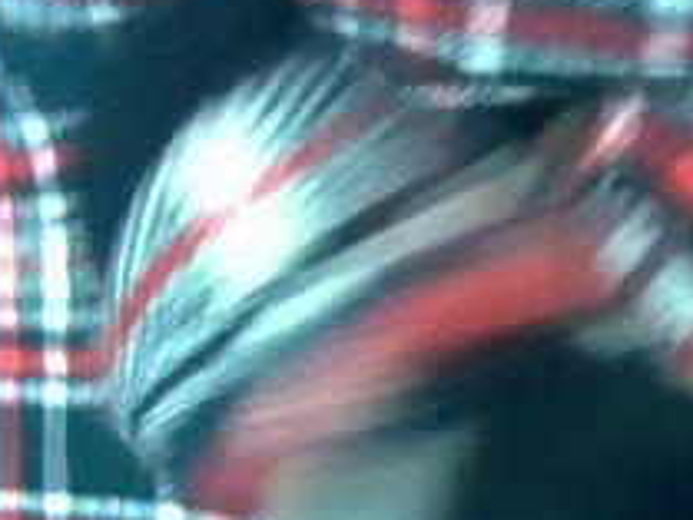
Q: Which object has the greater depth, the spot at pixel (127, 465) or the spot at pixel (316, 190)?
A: The spot at pixel (127, 465)
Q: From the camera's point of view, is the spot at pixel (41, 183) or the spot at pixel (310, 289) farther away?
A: The spot at pixel (41, 183)
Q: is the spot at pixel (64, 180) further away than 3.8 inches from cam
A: Yes
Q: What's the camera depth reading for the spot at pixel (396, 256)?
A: 6.1 inches
